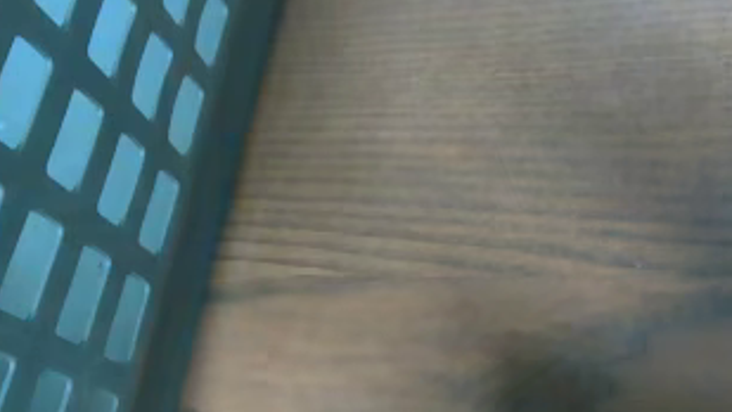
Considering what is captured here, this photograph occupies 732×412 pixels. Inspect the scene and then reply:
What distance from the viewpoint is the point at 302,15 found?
0.343m

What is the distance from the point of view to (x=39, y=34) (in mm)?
197

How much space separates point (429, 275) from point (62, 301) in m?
0.117

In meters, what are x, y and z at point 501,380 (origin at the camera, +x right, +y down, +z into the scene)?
(0.043, 0.056, 0.241)

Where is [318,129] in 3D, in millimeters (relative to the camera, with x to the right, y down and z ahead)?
(-18, -30, 313)

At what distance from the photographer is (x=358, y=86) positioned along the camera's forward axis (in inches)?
12.36

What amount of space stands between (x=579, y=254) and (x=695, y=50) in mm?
85

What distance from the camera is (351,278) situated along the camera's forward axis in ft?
0.911

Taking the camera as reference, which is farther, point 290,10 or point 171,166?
point 290,10

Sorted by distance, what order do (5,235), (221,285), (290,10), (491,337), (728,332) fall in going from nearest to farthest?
(5,235), (728,332), (491,337), (221,285), (290,10)

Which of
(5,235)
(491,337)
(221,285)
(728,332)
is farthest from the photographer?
(221,285)

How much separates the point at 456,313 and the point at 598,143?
0.077m

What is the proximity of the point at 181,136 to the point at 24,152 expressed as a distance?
75 mm

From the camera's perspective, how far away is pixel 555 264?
0.251 metres

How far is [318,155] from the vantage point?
30.7 cm

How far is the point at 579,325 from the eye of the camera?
0.783 ft

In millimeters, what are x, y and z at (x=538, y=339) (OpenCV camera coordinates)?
(56, 43, 242)

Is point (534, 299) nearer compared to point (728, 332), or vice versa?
point (728, 332)

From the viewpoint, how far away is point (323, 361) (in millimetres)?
268

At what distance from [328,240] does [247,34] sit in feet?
0.298

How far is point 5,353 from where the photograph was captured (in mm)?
192

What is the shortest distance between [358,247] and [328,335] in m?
0.034

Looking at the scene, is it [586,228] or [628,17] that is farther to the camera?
[628,17]
